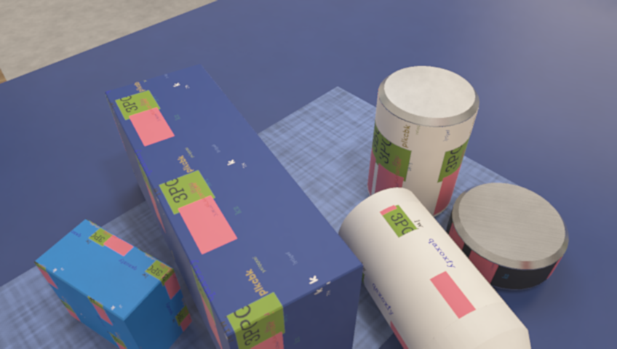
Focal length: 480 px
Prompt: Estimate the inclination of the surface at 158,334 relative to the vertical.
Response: roughly 0 deg

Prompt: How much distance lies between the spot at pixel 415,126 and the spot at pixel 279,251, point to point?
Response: roughly 0.138 m

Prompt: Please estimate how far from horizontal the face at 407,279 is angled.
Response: roughly 37 deg

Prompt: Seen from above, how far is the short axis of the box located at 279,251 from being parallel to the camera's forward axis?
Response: roughly 59 deg

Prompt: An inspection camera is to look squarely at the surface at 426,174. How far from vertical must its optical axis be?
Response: roughly 90 deg

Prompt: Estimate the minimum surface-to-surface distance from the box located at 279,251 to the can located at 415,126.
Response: roughly 0.089 m

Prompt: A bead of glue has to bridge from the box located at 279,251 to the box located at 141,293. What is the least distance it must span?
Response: roughly 0.007 m

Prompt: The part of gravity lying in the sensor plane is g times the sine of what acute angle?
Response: roughly 45 deg

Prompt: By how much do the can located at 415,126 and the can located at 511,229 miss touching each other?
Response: roughly 0.009 m

